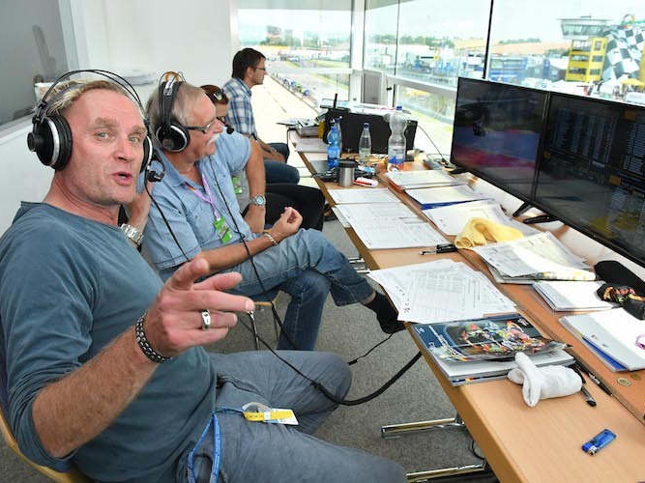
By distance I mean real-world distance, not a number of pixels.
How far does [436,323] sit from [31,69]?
265 cm

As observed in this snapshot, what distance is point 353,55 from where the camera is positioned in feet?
17.6

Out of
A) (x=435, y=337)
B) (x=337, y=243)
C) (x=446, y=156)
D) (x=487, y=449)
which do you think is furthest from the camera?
(x=337, y=243)

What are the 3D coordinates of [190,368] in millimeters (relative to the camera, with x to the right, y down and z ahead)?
(-281, 269, 1013)

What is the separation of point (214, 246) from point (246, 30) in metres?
3.89

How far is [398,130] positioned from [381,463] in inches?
80.8

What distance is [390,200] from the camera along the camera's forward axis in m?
2.07

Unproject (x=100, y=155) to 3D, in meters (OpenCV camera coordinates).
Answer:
(-0.47, -0.18, 1.01)

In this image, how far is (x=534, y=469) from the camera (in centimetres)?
77

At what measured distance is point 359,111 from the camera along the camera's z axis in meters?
2.95

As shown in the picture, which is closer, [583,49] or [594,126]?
[594,126]

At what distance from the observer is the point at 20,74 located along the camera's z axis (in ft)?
8.13

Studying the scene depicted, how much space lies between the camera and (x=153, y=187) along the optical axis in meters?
1.66

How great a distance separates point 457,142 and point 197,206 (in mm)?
1295

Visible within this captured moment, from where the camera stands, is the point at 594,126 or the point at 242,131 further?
the point at 242,131

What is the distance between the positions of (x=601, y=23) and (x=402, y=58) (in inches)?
91.7

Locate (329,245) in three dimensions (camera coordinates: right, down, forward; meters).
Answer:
(0.03, 0.02, 1.90)

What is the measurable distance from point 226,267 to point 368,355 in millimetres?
863

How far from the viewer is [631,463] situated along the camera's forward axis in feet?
2.57

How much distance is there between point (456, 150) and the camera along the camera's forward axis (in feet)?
7.71

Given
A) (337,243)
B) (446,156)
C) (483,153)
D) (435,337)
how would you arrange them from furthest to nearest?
(337,243) → (446,156) → (483,153) → (435,337)

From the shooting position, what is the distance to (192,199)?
69.1 inches

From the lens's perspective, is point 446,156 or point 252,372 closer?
point 252,372
